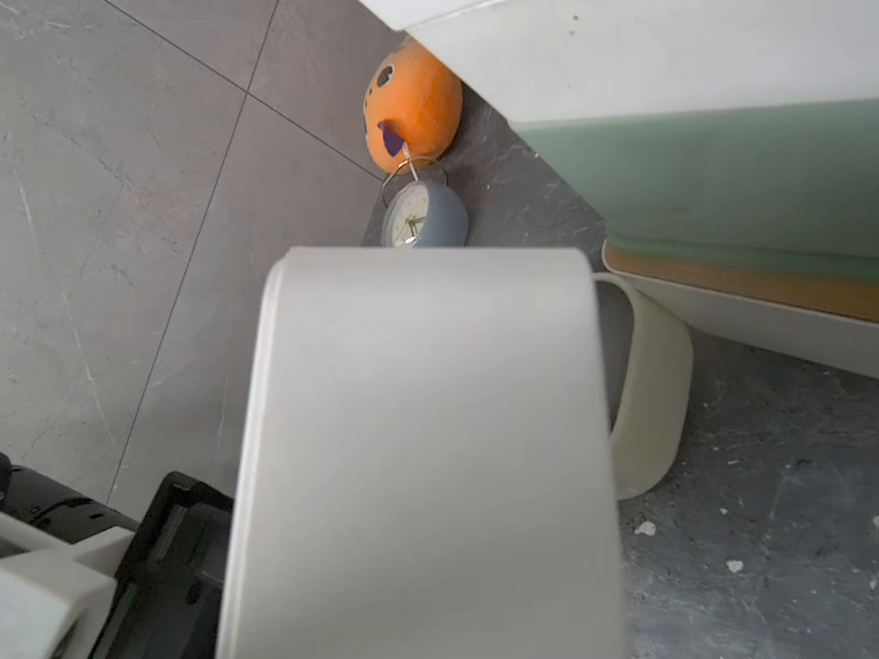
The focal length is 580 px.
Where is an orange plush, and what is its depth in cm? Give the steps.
Location: (416, 95)
Edges: (369, 81), (449, 145)
Span in the image = sqrt((449 - 369)^2 + (145 - 81)^2) = 102 px
Real span ≈ 9.8 cm
Depth = focal length * real span / span in the image = 580 * 9.8 / 102 = 55.7 cm
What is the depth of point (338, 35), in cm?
73.2
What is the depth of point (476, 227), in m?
0.553
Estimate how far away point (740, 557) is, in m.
0.305
